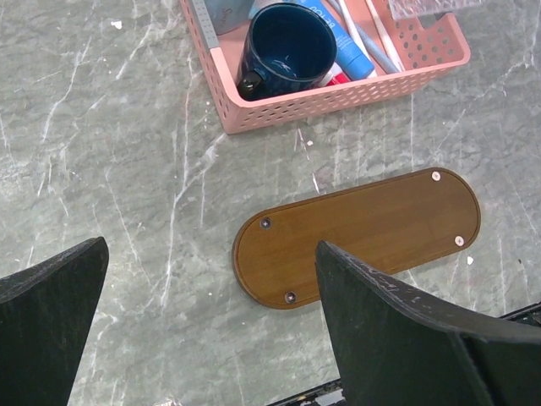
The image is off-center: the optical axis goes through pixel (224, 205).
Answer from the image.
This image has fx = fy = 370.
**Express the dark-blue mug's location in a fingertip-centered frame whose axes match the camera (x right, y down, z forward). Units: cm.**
8.1, -19.2, 25.7

